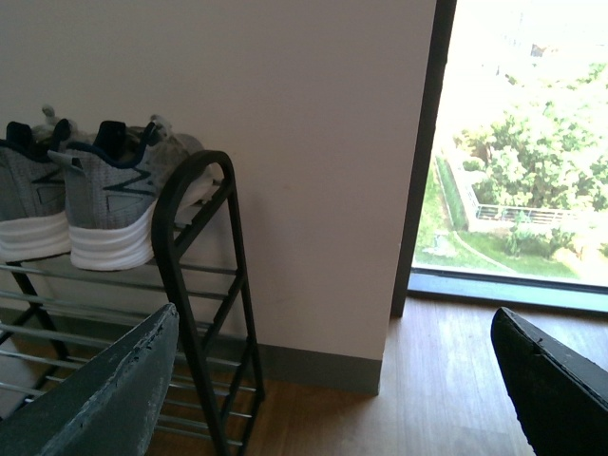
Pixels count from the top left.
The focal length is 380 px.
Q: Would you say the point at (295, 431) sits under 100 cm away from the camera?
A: yes
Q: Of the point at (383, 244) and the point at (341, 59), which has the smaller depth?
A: the point at (341, 59)
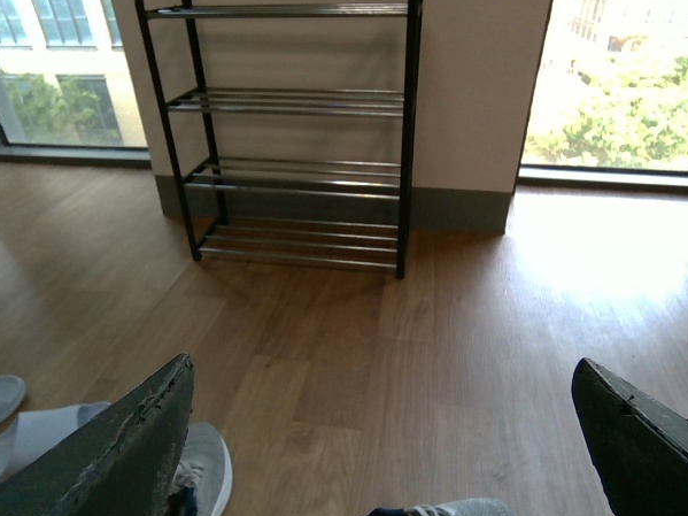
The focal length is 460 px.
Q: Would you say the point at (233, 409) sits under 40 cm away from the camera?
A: no
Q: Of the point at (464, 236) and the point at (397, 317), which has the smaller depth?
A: the point at (397, 317)
